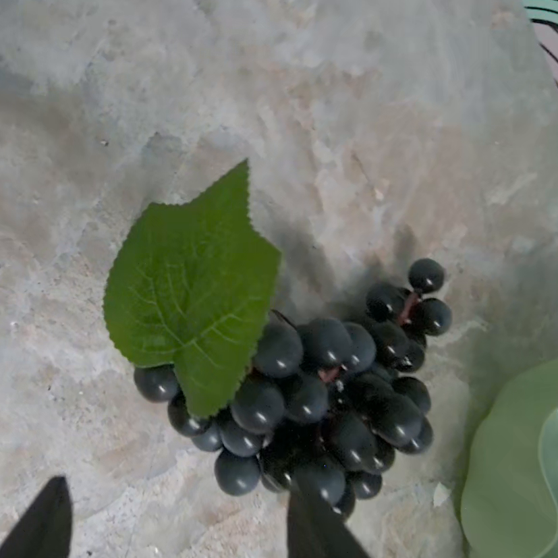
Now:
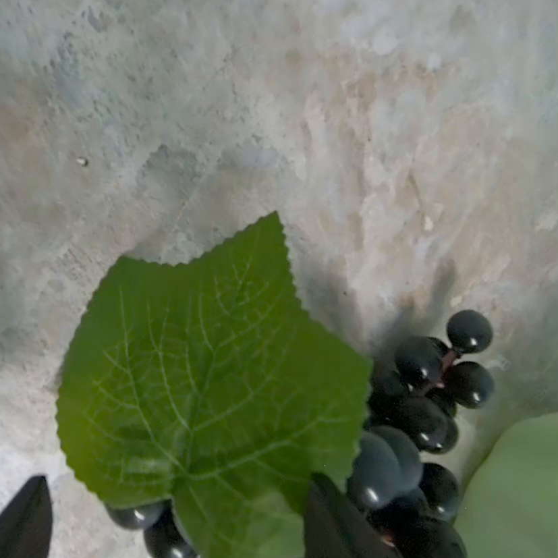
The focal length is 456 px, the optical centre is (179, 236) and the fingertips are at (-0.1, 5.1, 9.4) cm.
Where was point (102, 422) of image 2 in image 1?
[134, 313]
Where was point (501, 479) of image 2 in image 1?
[497, 429]
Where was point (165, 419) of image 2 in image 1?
[170, 309]
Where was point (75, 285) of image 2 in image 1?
[105, 226]
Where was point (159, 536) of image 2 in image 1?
[179, 412]
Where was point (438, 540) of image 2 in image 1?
[397, 405]
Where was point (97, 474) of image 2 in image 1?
[129, 346]
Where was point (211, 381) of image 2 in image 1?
[196, 280]
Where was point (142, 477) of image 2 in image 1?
[156, 348]
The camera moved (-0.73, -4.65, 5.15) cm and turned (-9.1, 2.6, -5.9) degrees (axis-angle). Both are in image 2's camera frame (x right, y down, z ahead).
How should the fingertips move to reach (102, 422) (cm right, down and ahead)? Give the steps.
Match in image 1: (134, 313)
Lens distortion: small
Corrected for the turn = (134, 313) rotated by (9.1, -2.6, 5.9) degrees = (110, 234)
Disparity in y = 234 - 422 = -188 px
Pixels from centre = 234 - 236 = -2 px
Depth = (focal length × move down - pixels from centre × move ahead) / disparity = (456 × (-4.65) - (-2) × 5.15) / (-188) = (-2120.4 - (-10.3)) / (-188) = -2110.1 / (-188) = 11.2 cm
Right of the camera ≈ -1.9 cm
Down from the camera ≈ 4.3 cm
From the fingertips = (right, down, depth) - fingertips = (-1.9, 4.3, 11.2) - (-0.1, 5.1, 9.4) = (-1.8, -0.8, 1.8) cm
If I closed now, would that point be between the fingertips? no
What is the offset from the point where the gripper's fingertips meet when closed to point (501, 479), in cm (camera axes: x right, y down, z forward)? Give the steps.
Match in image 1: (497, 429)
Lens distortion: small
Corrected for the turn = (497, 429) rotated by (9.1, -2.6, 5.9) degrees = (435, 372)
Disparity in y = 372 - 479 = -107 px
Pixels from centre = 372 - 236 = 136 px
Depth = (focal length × move down - pixels from centre × move ahead) / disparity = (456 × (-4.65) - 136 × 5.15) / (-107) = (-2120.4 - 700.4) / (-107) = -2820.8 / (-107) = 26.4 cm
Right of the camera ≈ 18.7 cm
Down from the camera ≈ 13.2 cm
From the fingertips = (right, down, depth) - fingertips = (18.7, 13.2, 26.4) - (-0.1, 5.1, 9.4) = (18.8, 8.1, 17.0) cm
If I closed now, would that point be between the fingertips? no
